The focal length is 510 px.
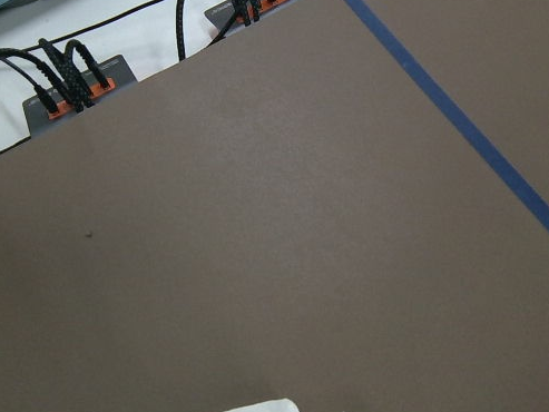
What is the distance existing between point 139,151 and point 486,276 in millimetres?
208

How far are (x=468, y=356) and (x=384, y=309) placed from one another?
0.045 meters

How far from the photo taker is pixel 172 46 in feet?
1.538

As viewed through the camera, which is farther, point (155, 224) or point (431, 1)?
point (431, 1)

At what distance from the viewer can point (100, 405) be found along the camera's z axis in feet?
0.833

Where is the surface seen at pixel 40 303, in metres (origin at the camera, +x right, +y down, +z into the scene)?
(-0.124, 0.052, 0.279)

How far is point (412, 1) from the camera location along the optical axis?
13.39 inches

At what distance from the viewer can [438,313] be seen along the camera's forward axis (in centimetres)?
25.4

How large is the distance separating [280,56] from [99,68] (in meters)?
0.193

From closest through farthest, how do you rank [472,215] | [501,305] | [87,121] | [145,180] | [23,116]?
[501,305] < [472,215] < [145,180] < [87,121] < [23,116]

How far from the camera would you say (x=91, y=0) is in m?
0.509

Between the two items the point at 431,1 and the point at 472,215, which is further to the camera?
the point at 431,1

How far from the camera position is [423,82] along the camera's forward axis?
1.026 feet

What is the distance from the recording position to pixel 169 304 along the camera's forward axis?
0.890 feet

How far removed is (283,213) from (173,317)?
0.081 m

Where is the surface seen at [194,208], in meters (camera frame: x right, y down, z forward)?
(-0.045, 0.002, 0.293)

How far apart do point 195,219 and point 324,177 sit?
3.01 inches

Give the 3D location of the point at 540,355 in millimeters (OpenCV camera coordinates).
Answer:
(128, 72, 240)

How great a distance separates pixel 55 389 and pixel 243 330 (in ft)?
0.318

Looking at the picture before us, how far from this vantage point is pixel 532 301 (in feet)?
0.824

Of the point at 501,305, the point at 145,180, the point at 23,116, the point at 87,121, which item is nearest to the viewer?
the point at 501,305

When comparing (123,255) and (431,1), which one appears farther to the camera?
(431,1)

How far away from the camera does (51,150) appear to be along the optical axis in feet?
1.047
